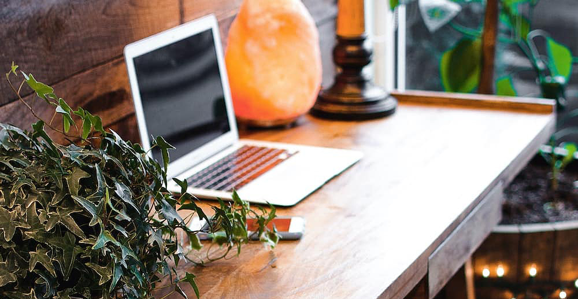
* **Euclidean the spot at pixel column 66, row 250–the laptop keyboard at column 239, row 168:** 0.47 metres
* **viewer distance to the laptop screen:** 1.55 metres
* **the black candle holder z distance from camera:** 1.84 metres
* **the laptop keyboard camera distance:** 1.58 metres
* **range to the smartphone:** 1.41 metres
